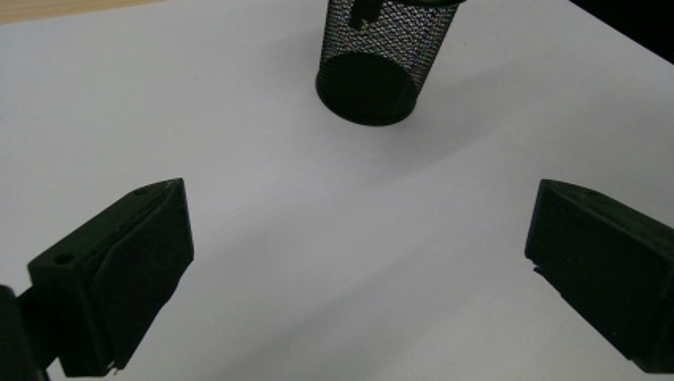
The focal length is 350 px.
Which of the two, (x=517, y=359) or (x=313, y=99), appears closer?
(x=517, y=359)

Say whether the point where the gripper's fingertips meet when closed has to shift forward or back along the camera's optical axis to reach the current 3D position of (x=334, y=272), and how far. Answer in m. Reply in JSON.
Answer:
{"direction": "forward", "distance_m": 0.082}

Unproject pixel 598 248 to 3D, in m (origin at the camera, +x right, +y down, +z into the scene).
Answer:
(0.055, 0.012, 0.072)

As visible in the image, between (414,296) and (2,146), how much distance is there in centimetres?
25.9

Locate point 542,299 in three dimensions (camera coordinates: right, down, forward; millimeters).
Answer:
(122, 65, 204)

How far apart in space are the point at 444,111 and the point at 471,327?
0.562 ft

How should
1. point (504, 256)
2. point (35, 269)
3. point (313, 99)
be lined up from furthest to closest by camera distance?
point (313, 99)
point (504, 256)
point (35, 269)

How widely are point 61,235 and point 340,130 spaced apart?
0.180m

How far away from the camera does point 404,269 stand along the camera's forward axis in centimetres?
20.2

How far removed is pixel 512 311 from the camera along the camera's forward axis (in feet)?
0.646

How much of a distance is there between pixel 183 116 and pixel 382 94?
0.140m

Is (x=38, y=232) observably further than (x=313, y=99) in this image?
No

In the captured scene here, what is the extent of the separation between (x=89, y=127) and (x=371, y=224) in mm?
193

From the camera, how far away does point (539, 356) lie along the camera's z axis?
185mm

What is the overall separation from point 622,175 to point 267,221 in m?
0.281

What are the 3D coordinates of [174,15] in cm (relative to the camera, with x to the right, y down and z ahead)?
(-14.5, -15.6, 30.4)

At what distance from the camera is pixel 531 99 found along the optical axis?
313mm

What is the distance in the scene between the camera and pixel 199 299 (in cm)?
17.5

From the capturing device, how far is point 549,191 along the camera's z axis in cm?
8.4

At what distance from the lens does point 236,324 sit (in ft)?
0.561

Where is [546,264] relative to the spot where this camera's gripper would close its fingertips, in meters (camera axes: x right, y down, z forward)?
(0.043, 0.017, -0.025)

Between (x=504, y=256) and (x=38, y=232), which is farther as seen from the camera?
(x=504, y=256)

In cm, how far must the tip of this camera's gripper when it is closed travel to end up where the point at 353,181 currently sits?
12.0

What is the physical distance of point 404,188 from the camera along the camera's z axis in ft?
0.770

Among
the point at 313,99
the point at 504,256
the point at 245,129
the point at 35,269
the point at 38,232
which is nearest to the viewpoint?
the point at 35,269

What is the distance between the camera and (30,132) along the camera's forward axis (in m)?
0.214

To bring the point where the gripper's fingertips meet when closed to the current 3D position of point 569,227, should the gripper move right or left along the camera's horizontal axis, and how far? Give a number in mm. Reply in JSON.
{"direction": "right", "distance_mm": 44}
